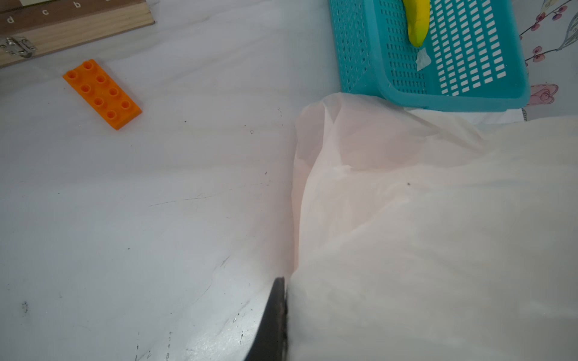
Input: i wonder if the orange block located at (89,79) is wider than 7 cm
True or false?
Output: False
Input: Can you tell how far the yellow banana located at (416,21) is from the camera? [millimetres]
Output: Depth: 339 mm.
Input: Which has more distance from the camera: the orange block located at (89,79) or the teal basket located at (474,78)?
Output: That's the teal basket.
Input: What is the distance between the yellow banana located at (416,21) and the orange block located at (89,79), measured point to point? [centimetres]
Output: The distance is about 46.3 cm.
